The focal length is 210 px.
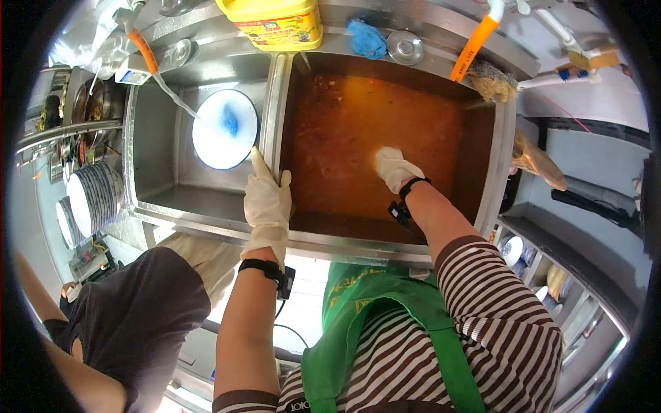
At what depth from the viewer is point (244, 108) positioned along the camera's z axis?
1.767 feet

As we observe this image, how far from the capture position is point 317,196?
0.583 meters

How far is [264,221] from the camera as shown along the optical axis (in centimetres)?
42.1

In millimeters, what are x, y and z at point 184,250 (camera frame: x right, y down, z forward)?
(-400, 114, 451)

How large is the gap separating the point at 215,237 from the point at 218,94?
43.3 cm

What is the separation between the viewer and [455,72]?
222 millimetres

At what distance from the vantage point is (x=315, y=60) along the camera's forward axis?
19.61 inches

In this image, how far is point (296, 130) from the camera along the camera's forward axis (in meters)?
0.560

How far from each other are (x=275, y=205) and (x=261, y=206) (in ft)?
0.109

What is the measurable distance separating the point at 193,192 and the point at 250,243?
513mm

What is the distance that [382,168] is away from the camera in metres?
0.574

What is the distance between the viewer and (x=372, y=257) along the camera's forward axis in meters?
0.490

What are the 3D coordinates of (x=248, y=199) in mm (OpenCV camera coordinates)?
(-190, -17, 439)

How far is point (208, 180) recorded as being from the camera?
692mm

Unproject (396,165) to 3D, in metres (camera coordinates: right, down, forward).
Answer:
(0.166, -0.113, 0.549)
